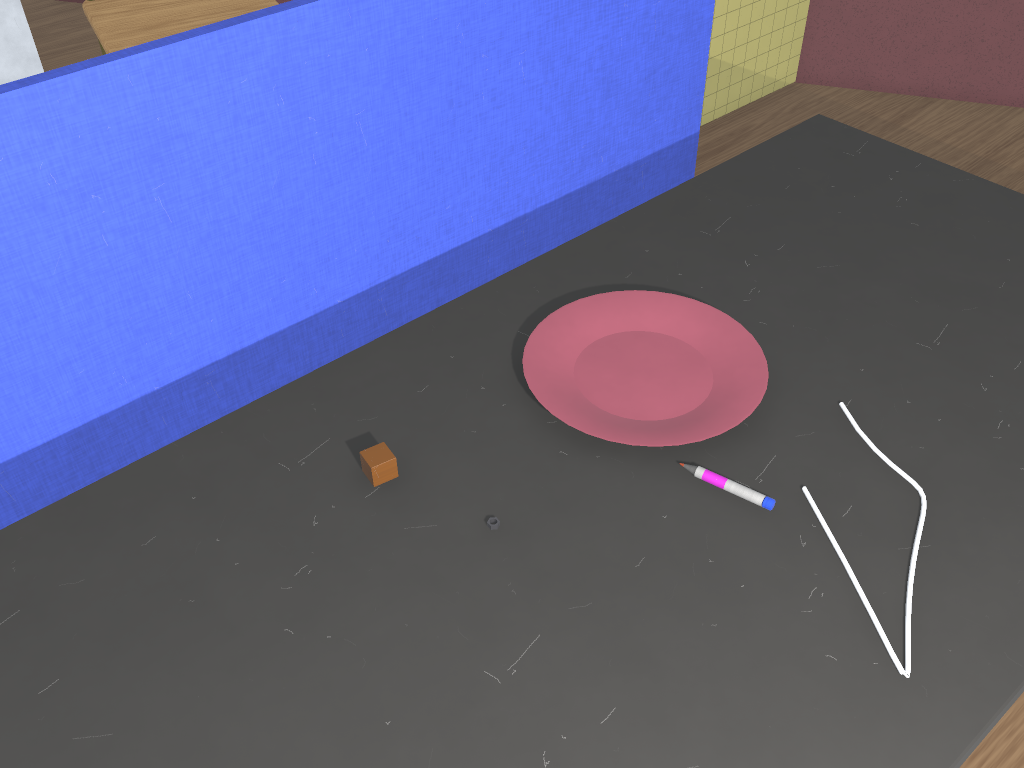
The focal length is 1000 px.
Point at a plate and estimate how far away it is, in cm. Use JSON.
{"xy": [645, 368], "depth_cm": 100.5}
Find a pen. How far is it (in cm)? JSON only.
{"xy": [731, 486], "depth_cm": 87.4}
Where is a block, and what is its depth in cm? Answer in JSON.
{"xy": [379, 464], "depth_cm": 87.9}
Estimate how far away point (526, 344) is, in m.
1.012
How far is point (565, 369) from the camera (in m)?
1.001
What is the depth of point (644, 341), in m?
1.038
